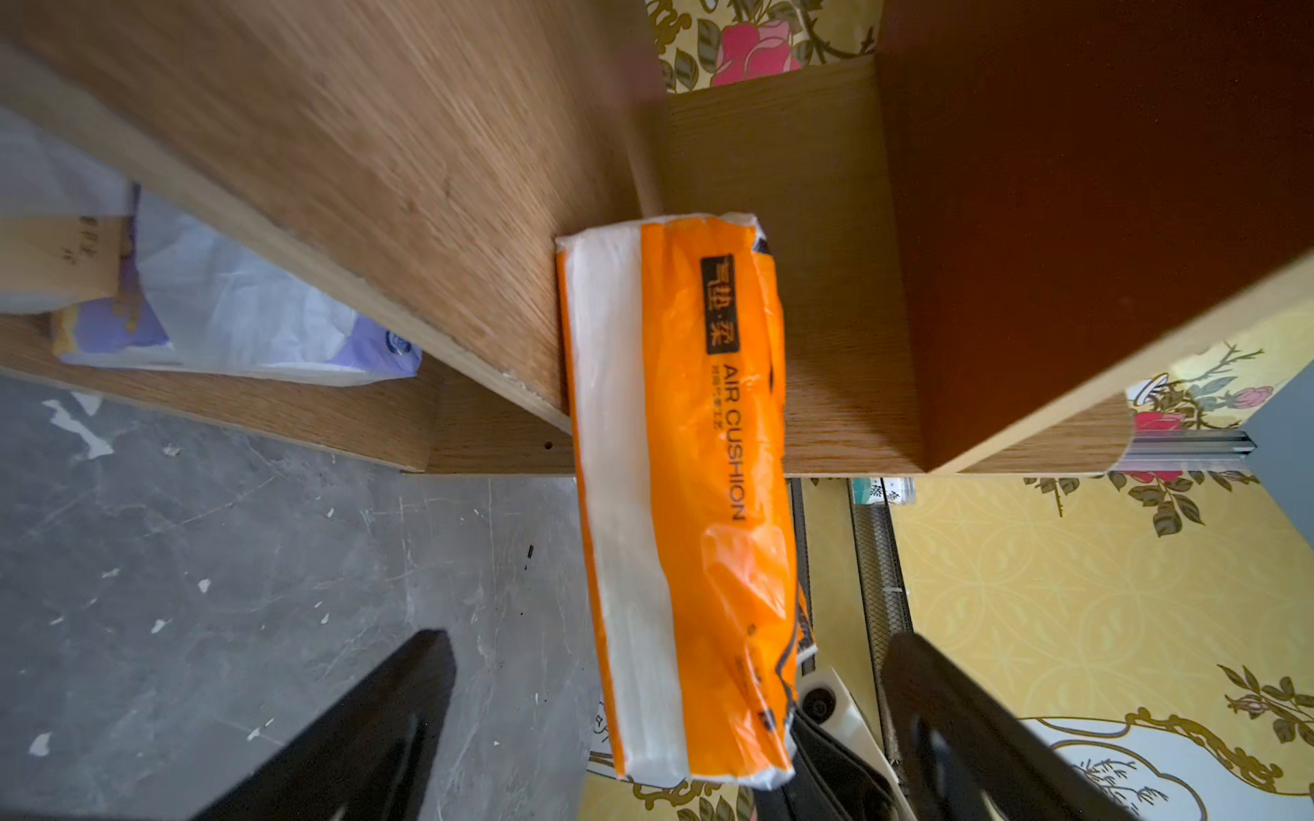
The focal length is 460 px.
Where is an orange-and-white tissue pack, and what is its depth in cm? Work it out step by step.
Pixel: (673, 323)
Opposite edges: (581, 515), (787, 495)
Apparent size = √((787 - 581)² + (515 - 495)²) = 207 px
True size ≈ 6.0 cm
Distance from the camera = focal length · true size / apparent size = 460 · 6.0 / 207 = 13.3 cm
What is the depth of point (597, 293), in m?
0.14
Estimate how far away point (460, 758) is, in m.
0.35
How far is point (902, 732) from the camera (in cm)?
8.9
